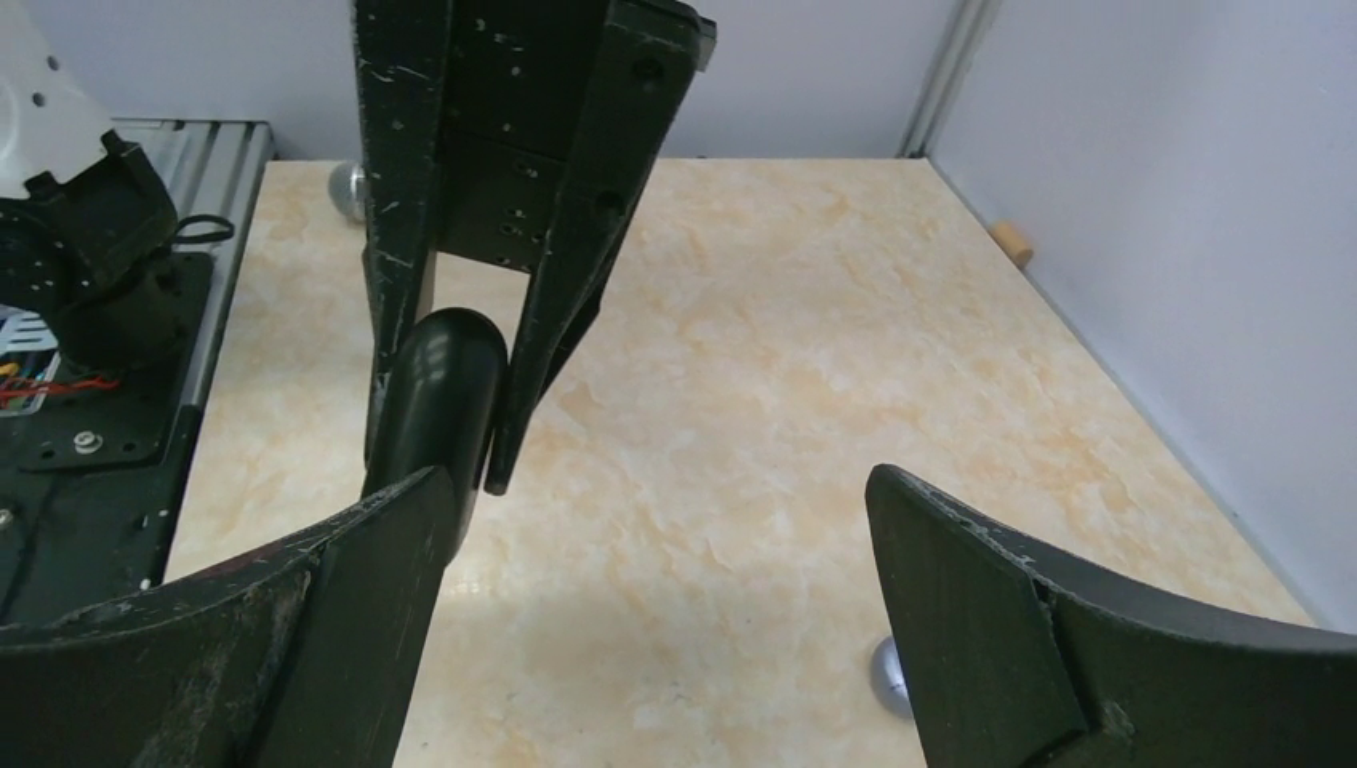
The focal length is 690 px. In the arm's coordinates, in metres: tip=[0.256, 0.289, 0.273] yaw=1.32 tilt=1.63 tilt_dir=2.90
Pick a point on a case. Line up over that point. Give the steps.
Case: pixel (436, 391)
Spot straight below the gripper: below the image
Gap right in the image ≈ -0.051 m
Gap up in the image ≈ 0.017 m
Image right, in the arm's axes = (cos(yaw), sin(yaw)) = (cos(1.32), sin(1.32)) = (0.248, 0.969)
Image up, in the arm's axes = (-sin(yaw), cos(yaw)) = (-0.969, 0.248)
Move = gap right · image right + gap up · image up = -0.051 · (0.248, 0.969) + 0.017 · (-0.969, 0.248) = (-0.029, -0.045) m
Target = tip + move = (0.256, 0.289) + (-0.029, -0.045) = (0.227, 0.244) m
Length of the move = √((-0.029)² + (-0.045)²) = 0.054 m
Lined up before the move (within 0.02 m)? 0.054 ≥ 0.02, so no
